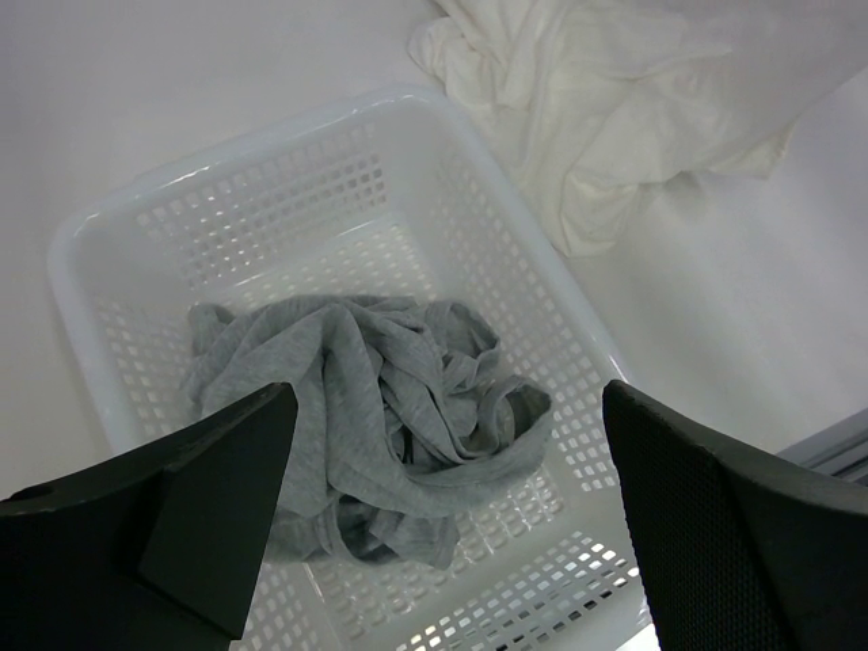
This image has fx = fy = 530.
**Question:** As seen in the frame, on which horizontal side of the fingertips is the white garment at pixel (598, 101)?
**Answer:** right

**Question:** Is the claw left of the white basket at pixel (375, 193)? Reply YES or NO.
**Answer:** NO.

**Question:** If the robot picked up the white garment at pixel (598, 101), which horizontal direction would it need to carry it to reach the grey garment at pixel (411, 437)?
**Answer:** left

**Question:** in the picture, is the grey garment at pixel (411, 437) down or up relative to the white garment at pixel (598, 101)?
**Answer:** down

